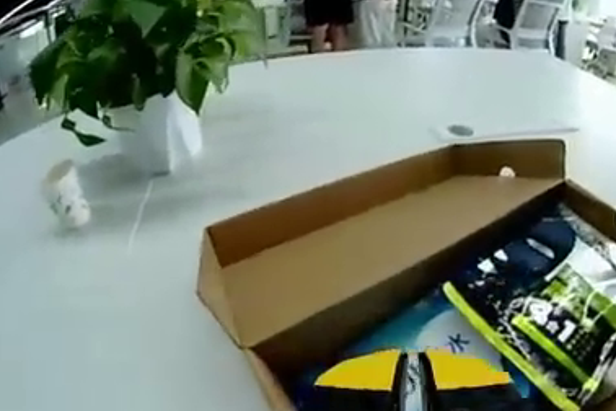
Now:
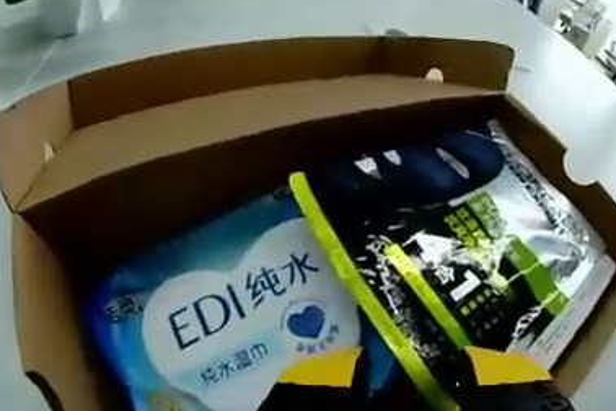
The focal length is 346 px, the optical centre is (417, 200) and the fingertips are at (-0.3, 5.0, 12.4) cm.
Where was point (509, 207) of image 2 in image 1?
[585, 269]
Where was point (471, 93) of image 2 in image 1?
[542, 189]
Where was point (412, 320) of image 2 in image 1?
[538, 360]
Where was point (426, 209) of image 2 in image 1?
[531, 287]
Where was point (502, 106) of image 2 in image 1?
[565, 190]
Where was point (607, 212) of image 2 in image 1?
out of view
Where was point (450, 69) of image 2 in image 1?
[518, 165]
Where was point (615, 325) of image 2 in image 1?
out of view
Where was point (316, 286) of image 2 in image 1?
[472, 352]
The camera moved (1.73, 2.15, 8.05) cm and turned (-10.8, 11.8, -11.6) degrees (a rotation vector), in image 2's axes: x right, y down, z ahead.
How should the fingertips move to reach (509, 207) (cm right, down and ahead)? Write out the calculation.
In image 1: (585, 269)
Lens distortion: too large to triangulate
Depth by eye ≈ 19.3 cm
Right of the camera ≈ 5.3 cm
Down from the camera ≈ 0.4 cm
Offset = (right, down, depth) - fingertips = (5.3, 0.4, 19.3) - (-0.3, 5.0, 12.4) = (5.6, -4.6, 6.9) cm
If I closed now, would that point be between the fingertips? no
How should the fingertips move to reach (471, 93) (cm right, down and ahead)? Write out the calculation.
In image 1: (542, 189)
Lens distortion: too large to triangulate
Depth by eye ≈ 22.7 cm
Right of the camera ≈ 3.7 cm
Down from the camera ≈ -7.3 cm
Offset = (right, down, depth) - fingertips = (3.7, -7.3, 22.7) - (-0.3, 5.0, 12.4) = (4.0, -12.3, 10.3) cm
If I closed now, would that point be between the fingertips? no
